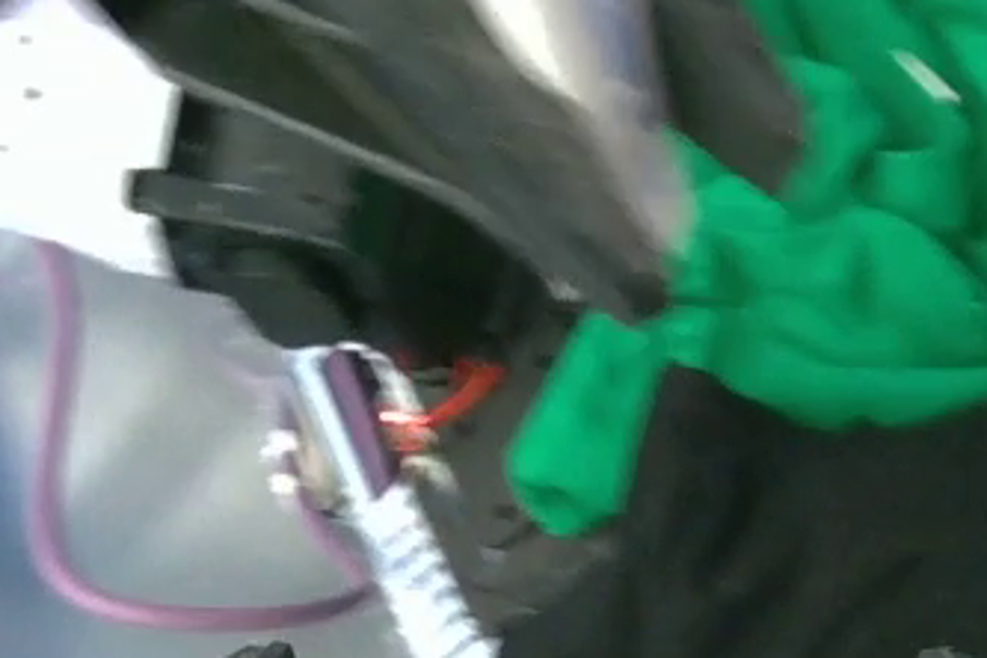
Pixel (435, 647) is 0 cm above the table.
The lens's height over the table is 36 cm.
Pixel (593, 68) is 28 cm above the table.
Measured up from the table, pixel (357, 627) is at 0 cm.
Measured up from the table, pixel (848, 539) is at 7 cm.
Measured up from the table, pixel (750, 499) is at 7 cm.
